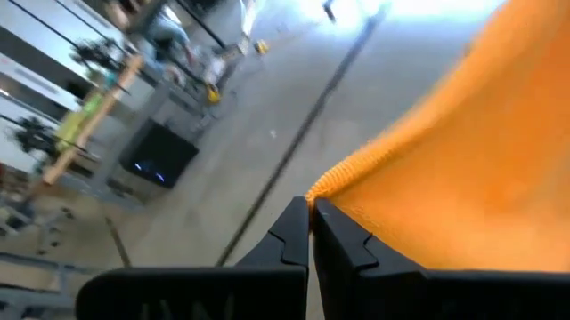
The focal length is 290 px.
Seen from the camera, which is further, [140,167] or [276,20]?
[276,20]

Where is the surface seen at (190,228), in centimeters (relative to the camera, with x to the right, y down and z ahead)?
(-80.8, 54.0, 239.2)

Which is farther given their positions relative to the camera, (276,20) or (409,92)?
(276,20)

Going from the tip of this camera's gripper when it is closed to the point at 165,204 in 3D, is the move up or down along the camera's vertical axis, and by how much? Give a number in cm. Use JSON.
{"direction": "down", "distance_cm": 38.1}

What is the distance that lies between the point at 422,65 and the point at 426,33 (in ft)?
0.987

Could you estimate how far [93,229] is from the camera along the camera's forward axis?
10.827 feet

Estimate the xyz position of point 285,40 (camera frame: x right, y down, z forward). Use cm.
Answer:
(-2.1, -132.0, 308.7)

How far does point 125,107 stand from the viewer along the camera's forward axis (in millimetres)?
2890

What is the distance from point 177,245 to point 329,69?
1928 mm

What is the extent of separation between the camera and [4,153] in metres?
2.650

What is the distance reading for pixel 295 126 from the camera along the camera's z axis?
2.275 m

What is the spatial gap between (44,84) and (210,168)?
1.888 metres

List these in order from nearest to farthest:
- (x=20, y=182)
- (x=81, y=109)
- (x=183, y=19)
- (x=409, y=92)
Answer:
(x=409, y=92) → (x=81, y=109) → (x=20, y=182) → (x=183, y=19)

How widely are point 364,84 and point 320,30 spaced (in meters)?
1.064

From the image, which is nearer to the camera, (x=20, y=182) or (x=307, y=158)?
(x=307, y=158)

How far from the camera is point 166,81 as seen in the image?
2.817 meters

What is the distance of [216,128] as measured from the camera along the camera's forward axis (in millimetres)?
2975

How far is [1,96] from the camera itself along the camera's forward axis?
2.654 meters

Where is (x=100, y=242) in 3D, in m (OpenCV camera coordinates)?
(-2.002, 0.847, 3.054)

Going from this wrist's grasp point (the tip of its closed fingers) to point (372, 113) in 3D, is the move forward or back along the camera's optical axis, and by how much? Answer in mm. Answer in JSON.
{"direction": "forward", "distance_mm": 1785}

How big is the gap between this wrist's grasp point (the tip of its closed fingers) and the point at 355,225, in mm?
32

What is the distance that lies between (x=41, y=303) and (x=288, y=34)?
3186 millimetres

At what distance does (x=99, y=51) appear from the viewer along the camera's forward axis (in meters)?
2.351

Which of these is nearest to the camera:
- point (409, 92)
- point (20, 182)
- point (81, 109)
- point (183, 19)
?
point (409, 92)

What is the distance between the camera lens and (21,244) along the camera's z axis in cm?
302.7

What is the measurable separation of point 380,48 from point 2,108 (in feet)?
11.109

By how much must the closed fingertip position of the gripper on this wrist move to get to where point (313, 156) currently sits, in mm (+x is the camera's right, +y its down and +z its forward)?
(167, -63, 1894)
